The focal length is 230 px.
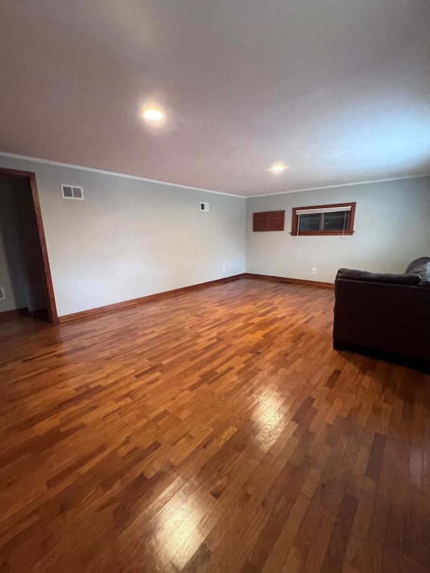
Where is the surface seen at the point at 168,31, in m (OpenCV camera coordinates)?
(-0.23, -1.28, 1.14)

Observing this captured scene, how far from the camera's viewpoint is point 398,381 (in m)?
2.09

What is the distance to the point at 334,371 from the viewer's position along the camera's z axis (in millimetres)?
2244

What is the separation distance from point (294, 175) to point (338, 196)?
64.8 inches

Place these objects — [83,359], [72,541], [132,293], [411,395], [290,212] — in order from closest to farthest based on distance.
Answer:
[72,541] < [411,395] < [83,359] < [132,293] < [290,212]

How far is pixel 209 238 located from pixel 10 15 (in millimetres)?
4842

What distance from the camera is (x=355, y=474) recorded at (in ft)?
4.27

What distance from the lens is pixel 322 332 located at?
3.09m

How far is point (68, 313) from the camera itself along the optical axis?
3.64 meters

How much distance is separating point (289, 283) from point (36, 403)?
5.42 m

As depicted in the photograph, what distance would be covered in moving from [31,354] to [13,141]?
2375mm

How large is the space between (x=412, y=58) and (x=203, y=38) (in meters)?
1.27

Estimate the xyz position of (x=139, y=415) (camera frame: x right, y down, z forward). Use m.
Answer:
(-0.57, 0.97, 1.74)

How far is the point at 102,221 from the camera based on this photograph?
12.6ft

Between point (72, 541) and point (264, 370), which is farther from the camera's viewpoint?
point (264, 370)

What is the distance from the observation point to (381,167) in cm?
378

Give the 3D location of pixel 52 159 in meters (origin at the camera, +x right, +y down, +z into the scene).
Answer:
(-2.25, -1.76, 3.14)

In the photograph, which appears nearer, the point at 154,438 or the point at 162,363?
the point at 154,438

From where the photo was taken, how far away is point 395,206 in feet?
15.1

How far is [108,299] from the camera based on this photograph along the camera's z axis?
4.11m

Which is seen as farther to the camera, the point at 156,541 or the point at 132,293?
the point at 132,293

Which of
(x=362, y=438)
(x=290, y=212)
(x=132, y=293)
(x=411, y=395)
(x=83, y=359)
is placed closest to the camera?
(x=362, y=438)

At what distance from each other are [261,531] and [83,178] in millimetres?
4389
